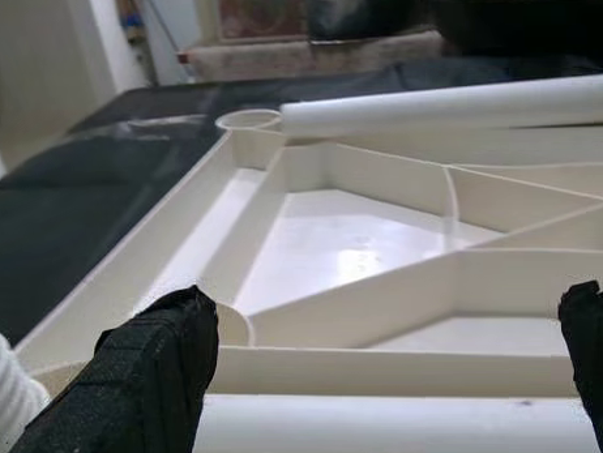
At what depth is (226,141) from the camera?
39.3cm

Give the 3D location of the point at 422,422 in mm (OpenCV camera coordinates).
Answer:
(35, 57, 150)

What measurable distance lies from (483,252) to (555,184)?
0.394 ft

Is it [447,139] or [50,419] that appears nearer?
[50,419]

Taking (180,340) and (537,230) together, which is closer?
(180,340)

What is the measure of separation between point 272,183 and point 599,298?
0.268 meters

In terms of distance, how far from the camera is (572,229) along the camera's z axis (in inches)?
9.55

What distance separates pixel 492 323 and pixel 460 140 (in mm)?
157

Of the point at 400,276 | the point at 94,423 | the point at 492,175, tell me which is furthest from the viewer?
the point at 492,175

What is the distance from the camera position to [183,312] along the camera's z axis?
92 millimetres

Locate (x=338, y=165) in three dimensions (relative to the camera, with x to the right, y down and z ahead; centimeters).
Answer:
(2.6, -4.1, 35.7)

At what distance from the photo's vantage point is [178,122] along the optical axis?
593mm

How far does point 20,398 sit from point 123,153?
0.391 meters

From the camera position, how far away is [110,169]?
479 mm

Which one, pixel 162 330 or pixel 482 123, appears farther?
pixel 482 123

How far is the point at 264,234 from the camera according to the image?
0.312 meters

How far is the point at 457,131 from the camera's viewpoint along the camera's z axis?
0.335 meters

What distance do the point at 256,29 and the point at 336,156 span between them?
755mm

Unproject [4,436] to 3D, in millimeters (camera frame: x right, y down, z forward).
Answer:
(-80, 57, 147)

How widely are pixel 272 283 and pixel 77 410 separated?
0.199m

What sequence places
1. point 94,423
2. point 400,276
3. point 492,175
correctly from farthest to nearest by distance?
point 492,175
point 400,276
point 94,423

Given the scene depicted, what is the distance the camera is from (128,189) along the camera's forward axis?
426 millimetres

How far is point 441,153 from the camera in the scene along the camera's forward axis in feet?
1.136
